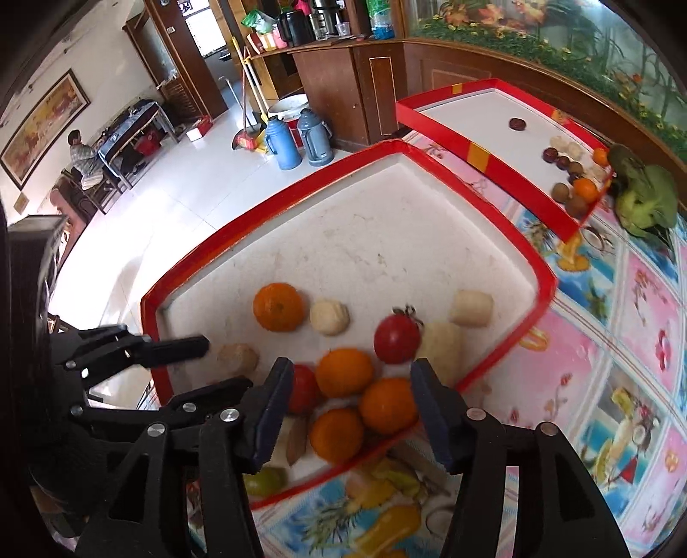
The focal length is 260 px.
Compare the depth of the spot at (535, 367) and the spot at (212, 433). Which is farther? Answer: Looks like the spot at (535, 367).
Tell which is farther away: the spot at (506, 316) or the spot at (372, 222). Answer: That would be the spot at (372, 222).
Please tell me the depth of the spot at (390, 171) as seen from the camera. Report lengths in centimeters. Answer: 24.6cm from the camera.
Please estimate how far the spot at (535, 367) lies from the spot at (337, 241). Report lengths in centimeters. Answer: Roughly 19.0cm.
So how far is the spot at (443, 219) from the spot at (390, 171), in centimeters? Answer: The distance is about 7.8cm.
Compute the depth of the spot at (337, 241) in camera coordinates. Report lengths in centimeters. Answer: 21.9cm from the camera.
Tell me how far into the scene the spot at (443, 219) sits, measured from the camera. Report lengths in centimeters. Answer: The depth is 21.5cm.
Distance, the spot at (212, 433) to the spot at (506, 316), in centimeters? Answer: Straight line: 19.7cm.
